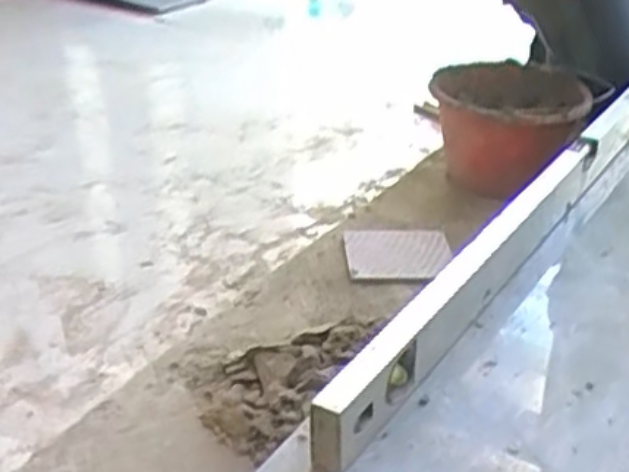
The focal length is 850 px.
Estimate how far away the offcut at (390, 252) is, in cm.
115.8
